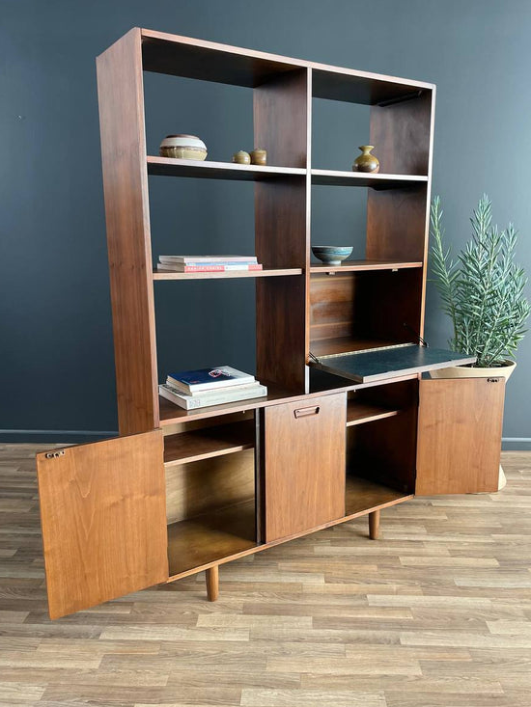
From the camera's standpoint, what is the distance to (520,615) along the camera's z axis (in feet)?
6.68

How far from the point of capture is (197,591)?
220cm

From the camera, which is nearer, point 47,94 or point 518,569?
point 518,569

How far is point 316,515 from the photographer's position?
88.9 inches

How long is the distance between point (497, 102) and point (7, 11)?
2706 mm

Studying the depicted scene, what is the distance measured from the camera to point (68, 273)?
11.2 feet

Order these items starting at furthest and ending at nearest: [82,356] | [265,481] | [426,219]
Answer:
[82,356], [426,219], [265,481]

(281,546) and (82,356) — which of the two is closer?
(281,546)

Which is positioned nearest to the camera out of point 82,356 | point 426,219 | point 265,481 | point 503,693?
point 503,693

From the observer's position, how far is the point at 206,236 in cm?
332

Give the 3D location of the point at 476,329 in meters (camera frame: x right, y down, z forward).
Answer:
(1.05, -0.12, 2.91)

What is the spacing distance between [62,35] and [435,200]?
219 centimetres

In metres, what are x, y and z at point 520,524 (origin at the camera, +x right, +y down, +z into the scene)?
(1.16, 0.78, 2.68)

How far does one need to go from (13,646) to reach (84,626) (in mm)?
224

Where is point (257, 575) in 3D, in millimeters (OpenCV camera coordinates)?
(-32, 860, 2287)

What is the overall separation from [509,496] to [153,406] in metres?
1.99

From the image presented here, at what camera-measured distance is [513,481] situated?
3.12 metres

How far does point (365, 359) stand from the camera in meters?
2.31

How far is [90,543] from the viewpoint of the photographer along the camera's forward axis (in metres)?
1.78

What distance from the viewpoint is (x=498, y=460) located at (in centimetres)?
254

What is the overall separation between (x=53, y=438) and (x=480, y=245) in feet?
8.73

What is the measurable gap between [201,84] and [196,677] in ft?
9.20

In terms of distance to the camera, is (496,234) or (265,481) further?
(496,234)
